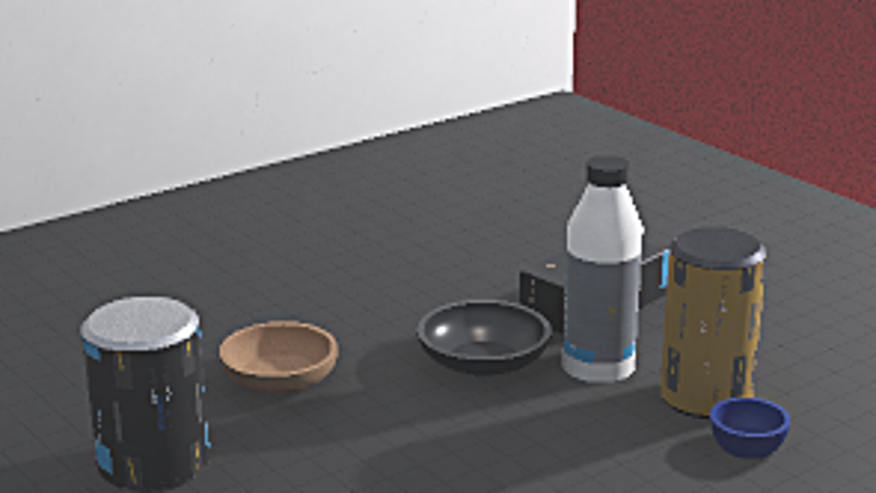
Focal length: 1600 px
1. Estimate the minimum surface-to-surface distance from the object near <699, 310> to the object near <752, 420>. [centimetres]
About 0.7 centimetres
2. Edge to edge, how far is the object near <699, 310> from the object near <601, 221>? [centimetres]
About 2.9 centimetres
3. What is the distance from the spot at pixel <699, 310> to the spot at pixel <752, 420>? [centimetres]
About 8.9 centimetres
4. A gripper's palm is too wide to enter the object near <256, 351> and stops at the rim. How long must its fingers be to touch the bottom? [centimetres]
About 2.0 centimetres
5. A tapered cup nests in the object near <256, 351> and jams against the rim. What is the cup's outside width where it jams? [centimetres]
About 7.8 centimetres
